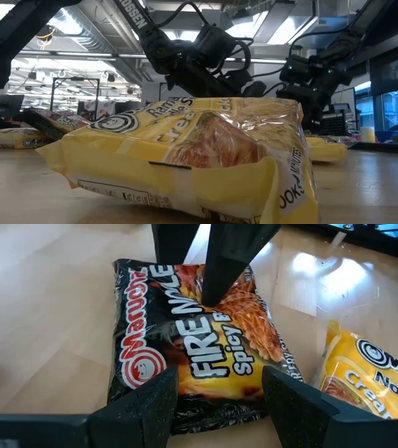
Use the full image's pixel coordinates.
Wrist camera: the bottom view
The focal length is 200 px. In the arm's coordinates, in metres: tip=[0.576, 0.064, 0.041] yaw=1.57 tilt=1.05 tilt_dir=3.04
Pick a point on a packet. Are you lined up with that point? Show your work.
Packet: pixel (193, 342)
Going straight down, the gripper lands at: (218, 375)
Gap right in the picture ≈ -0.014 m
Gap up in the picture ≈ 0.019 m
Picture right, in the arm's axes = (cos(yaw), sin(yaw)) = (cos(1.57), sin(1.57)) = (0.001, 1.000)
Picture up, in the arm's axes = (-sin(yaw), cos(yaw)) = (-1.000, 0.001)
Move = gap right · picture right + gap up · picture up = -0.014 · (0.001, 1.000) + 0.019 · (-1.000, 0.001) = (-0.019, -0.014) m
Goal = tip + move = (0.576, 0.064) + (-0.019, -0.014) = (0.557, 0.050) m
Distance to move = √((-0.019)² + (-0.014)²) = 0.024 m
Lined up (within 0.02 m)? 0.024 ≥ 0.02, so no
